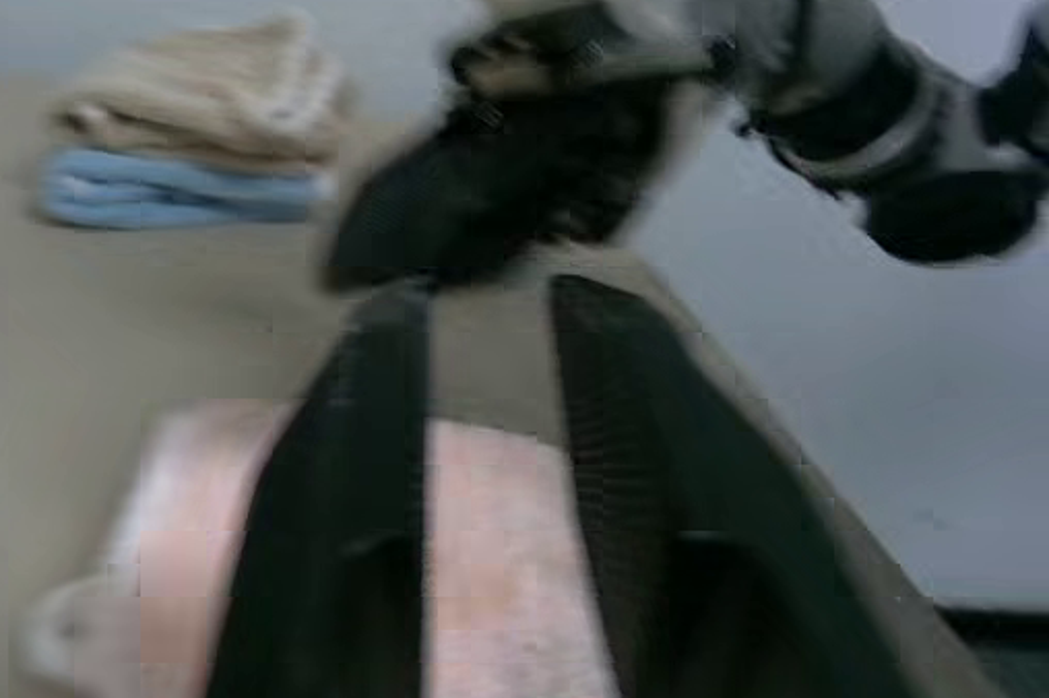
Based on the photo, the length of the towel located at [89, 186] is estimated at 136 mm.
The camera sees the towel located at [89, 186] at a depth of 404 mm.
